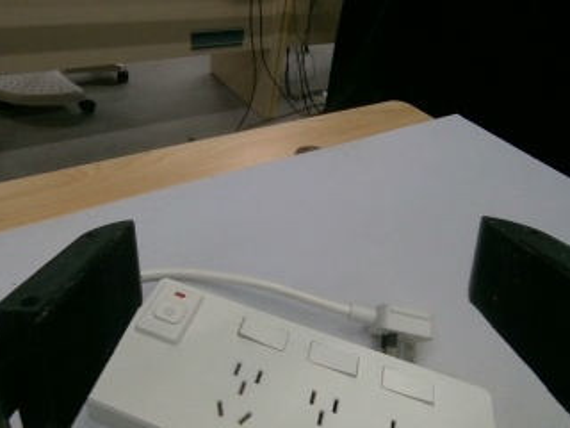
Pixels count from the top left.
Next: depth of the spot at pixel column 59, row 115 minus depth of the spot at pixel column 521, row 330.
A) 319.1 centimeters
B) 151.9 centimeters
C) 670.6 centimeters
B
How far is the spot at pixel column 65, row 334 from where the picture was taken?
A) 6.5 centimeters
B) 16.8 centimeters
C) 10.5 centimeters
A
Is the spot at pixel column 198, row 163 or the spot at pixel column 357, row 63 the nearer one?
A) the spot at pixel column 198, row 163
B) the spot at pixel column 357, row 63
A
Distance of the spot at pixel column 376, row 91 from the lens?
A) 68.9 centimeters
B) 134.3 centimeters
B
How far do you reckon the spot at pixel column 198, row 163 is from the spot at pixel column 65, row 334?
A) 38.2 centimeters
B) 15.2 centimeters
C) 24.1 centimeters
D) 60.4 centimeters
A
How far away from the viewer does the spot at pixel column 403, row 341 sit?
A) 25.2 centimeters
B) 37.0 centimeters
A
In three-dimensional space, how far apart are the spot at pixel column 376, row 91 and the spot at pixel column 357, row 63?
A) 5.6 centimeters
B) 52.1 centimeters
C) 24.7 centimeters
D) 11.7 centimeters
D
